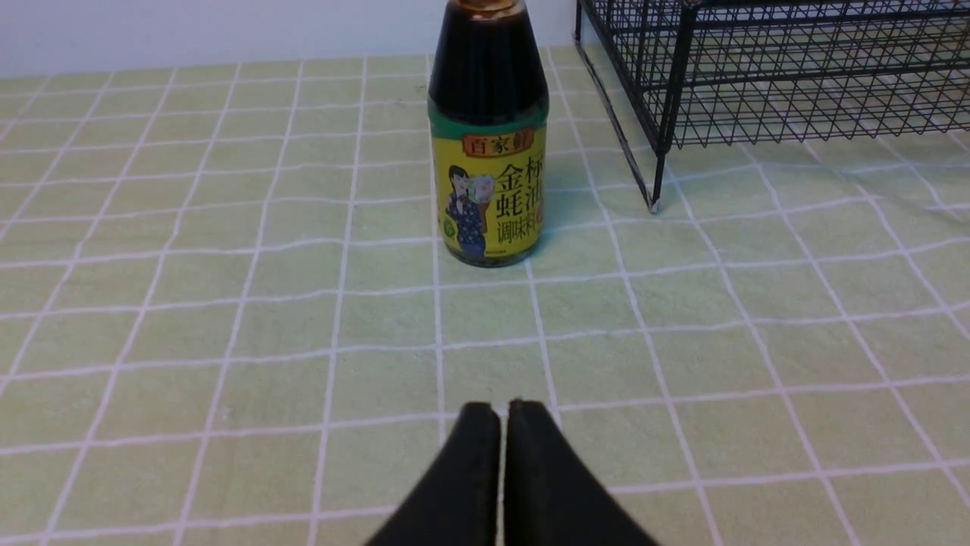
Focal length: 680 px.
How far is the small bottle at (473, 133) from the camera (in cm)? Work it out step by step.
Real span ≈ 5.3 cm
Opposite edges: (431, 133), (545, 133)
Span in pixels = 545 − 431 = 114 px
Distance = focal length × real span / span in pixels = 680 × 5.3 / 114 = 31.6 cm
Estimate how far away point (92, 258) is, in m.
0.374
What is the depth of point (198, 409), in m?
0.298
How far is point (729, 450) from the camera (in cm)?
28.2
